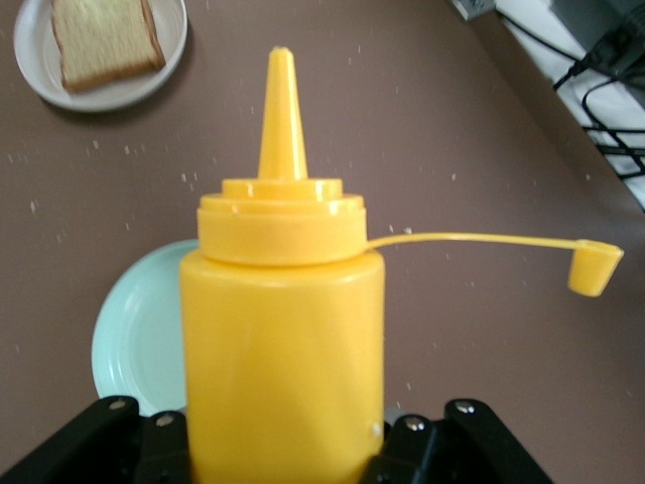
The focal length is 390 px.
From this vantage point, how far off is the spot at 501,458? Approximately 8.4 cm.
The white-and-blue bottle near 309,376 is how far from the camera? Not in the image.
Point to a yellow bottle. 283,353
